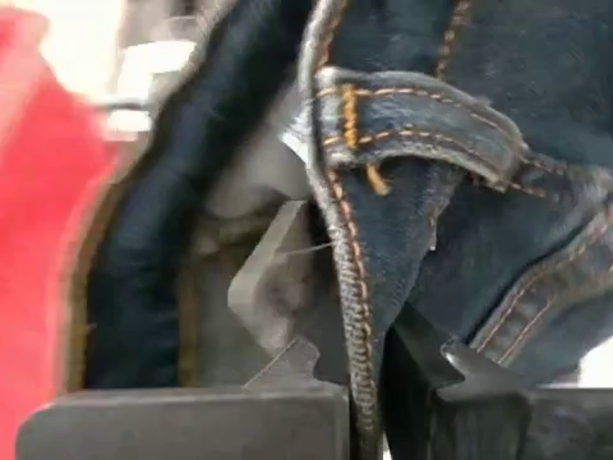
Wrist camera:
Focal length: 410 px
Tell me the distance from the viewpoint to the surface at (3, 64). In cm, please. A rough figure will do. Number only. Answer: 30
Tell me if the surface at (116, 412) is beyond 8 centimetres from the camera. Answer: Nope.
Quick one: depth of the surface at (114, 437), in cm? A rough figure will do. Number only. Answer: 4
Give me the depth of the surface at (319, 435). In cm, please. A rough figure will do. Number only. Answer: 4
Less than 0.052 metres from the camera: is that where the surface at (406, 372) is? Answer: Nope.
